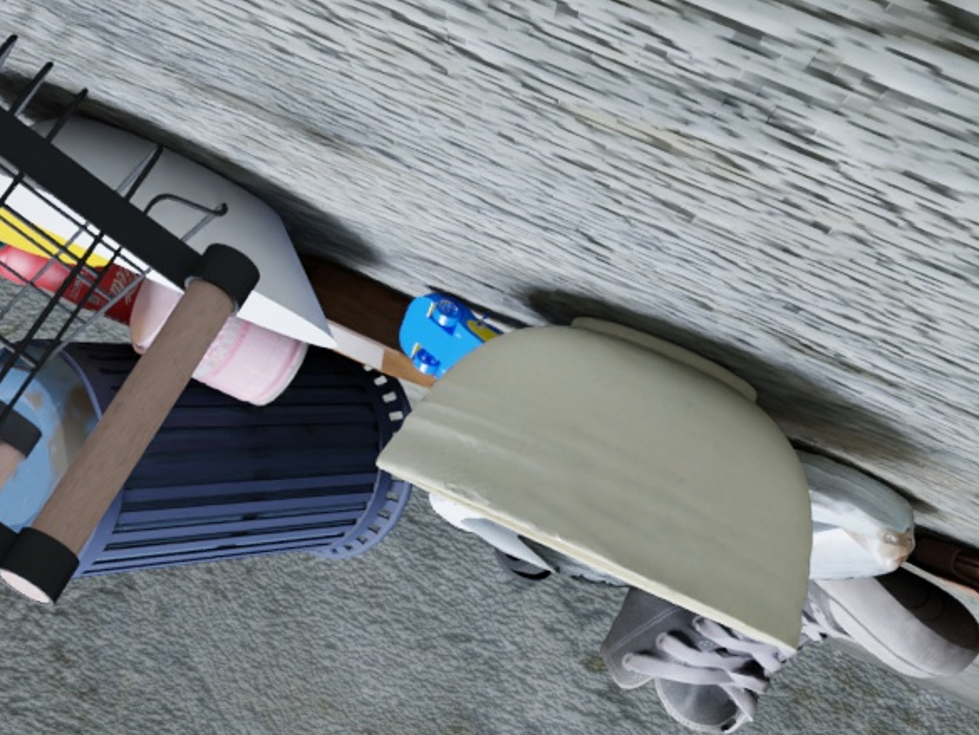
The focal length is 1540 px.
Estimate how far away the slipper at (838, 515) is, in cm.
69.5
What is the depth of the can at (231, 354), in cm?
80.4
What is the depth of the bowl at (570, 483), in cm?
51.8
